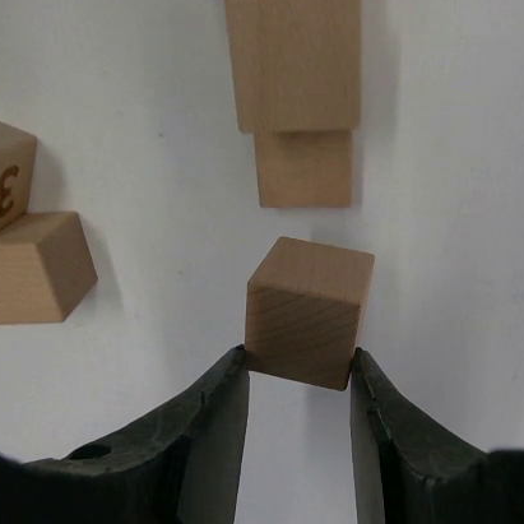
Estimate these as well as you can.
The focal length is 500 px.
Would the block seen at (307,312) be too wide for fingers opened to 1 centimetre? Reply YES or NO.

YES.

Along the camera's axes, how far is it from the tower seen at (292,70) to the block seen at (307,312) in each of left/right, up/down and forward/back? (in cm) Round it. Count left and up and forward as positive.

(0, -6, 2)

